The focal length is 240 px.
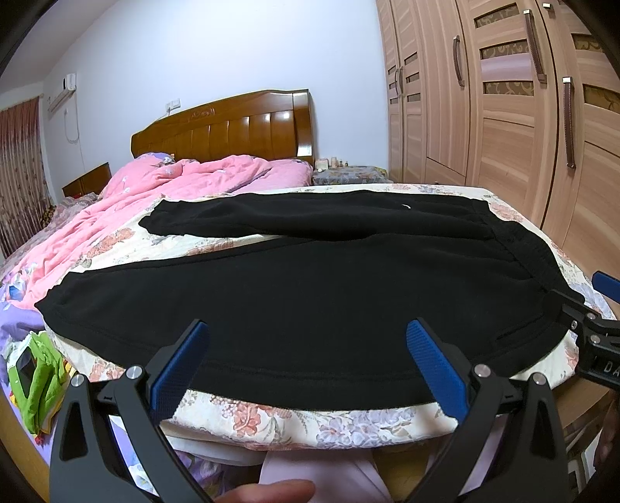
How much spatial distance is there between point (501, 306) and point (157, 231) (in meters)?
0.667

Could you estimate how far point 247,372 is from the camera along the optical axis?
195 millimetres

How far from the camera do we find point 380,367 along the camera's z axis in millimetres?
188

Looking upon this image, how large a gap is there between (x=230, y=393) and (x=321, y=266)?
0.196 m

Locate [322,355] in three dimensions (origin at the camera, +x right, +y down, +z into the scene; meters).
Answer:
(0.011, 0.091, 0.206)

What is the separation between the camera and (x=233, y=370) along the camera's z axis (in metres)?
0.196

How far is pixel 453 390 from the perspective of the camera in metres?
0.063

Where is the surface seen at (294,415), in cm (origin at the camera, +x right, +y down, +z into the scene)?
(-1.3, 12.8, 16.2)

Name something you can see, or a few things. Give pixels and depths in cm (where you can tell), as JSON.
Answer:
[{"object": "black pants", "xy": [310, 301], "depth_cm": 26.5}, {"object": "bed", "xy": [349, 424], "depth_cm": 15.2}, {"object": "rumpled pink quilt", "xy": [163, 193]}, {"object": "wooden headboard", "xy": [229, 133], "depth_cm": 162.4}]

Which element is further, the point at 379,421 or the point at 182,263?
the point at 182,263

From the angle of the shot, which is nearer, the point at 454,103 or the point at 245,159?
the point at 454,103

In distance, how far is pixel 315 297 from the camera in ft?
0.889

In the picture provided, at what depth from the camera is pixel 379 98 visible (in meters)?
1.507

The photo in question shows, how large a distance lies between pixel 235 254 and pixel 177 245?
6.36 inches

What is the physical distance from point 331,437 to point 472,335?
0.167 m

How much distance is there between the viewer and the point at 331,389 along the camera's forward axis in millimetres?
177

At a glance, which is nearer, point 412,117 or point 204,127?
point 412,117

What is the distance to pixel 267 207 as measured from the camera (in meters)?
0.462
